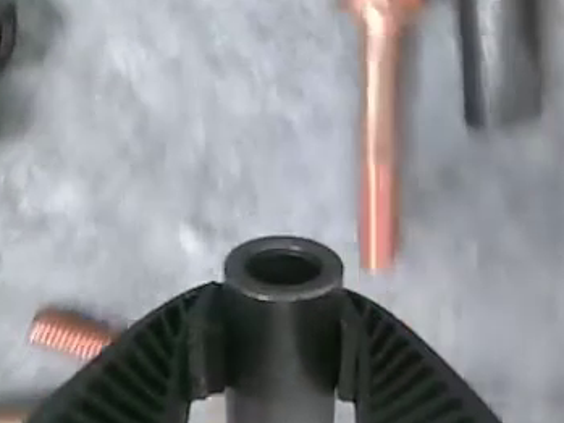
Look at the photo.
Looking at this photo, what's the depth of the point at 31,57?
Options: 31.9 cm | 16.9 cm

16.9 cm

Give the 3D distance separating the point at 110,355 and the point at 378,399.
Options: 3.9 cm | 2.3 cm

3.9 cm

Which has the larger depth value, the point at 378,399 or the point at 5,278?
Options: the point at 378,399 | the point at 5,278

the point at 5,278

